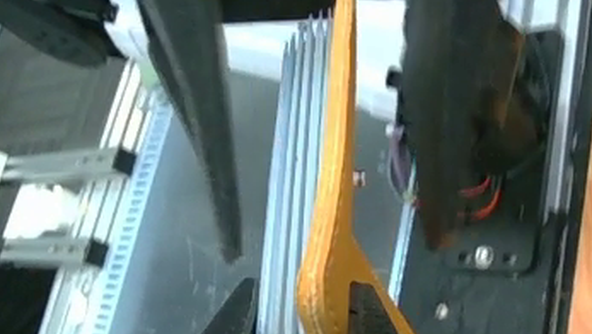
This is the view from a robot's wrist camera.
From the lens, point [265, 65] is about 47 centimeters away.
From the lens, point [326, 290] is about 11 centimeters away.
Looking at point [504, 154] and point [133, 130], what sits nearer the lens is point [504, 154].
